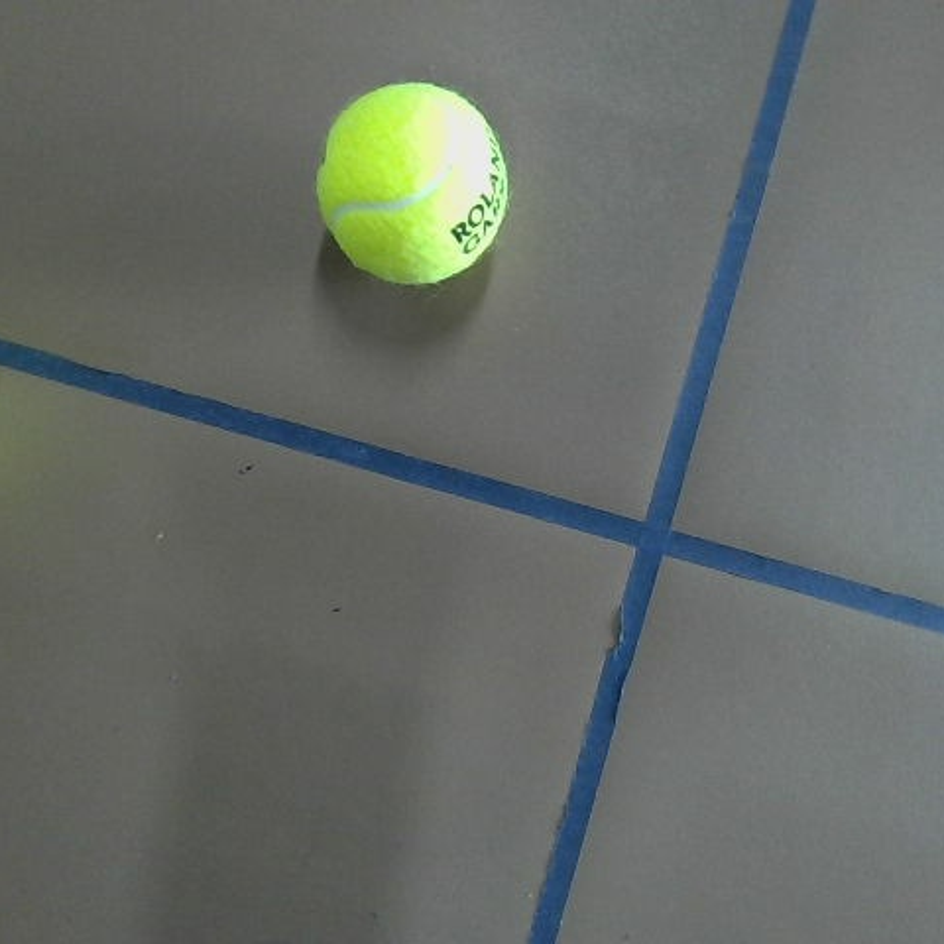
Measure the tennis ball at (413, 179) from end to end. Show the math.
Actual size ~ 6.6 cm
Edges: (413, 83), (413, 284)
Size in the image = 284 - 83 = 201 px
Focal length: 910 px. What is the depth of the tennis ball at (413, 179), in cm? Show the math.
Distance from the camera = focal length * actual size / size in the image = 910 * 6.6 / 201 = 29.9 cm
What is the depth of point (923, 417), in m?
0.353
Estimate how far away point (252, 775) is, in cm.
34.7
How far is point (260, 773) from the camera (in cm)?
34.7
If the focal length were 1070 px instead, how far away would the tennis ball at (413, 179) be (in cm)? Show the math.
Distance from the camera = focal length * actual size / size in the image = 1070 * 6.6 / 201 = 35.1 cm
